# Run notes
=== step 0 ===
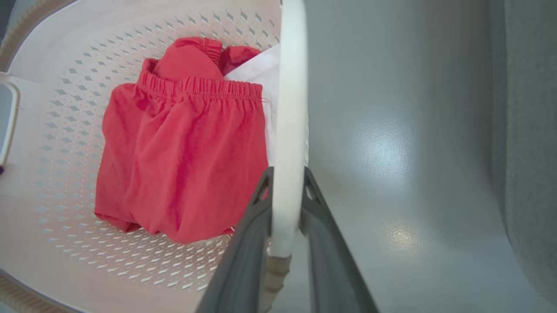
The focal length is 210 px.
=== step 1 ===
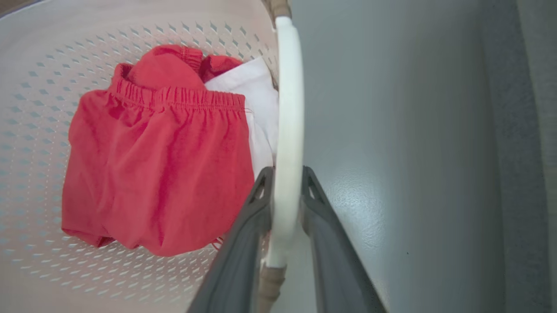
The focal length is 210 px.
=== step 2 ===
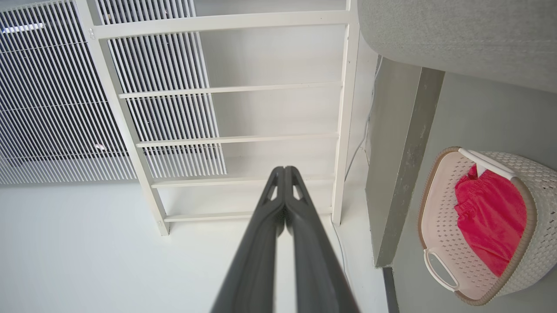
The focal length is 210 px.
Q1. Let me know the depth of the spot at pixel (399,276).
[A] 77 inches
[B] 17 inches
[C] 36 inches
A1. C

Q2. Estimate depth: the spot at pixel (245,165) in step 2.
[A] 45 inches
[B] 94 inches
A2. A

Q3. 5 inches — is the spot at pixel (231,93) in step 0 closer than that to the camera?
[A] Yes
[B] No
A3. B

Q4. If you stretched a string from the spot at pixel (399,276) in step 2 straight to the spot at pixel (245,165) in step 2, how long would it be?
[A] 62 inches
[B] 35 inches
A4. B

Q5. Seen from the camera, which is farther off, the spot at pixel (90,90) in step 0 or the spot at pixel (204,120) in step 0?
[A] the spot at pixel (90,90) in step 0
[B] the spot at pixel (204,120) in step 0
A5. A

